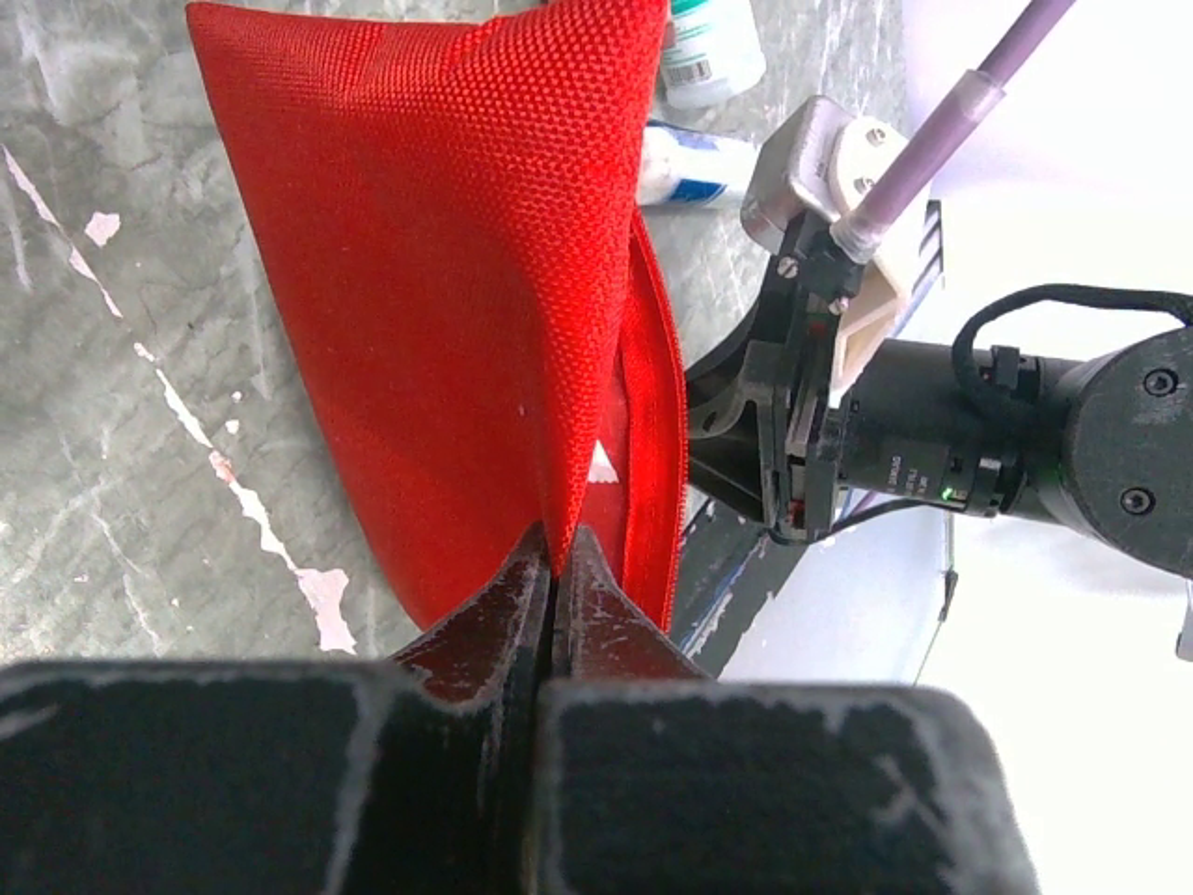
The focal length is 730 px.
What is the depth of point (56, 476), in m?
0.180
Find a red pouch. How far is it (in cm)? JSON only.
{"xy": [437, 176], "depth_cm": 10.0}
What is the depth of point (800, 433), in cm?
22.7
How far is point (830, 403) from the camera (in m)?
0.231
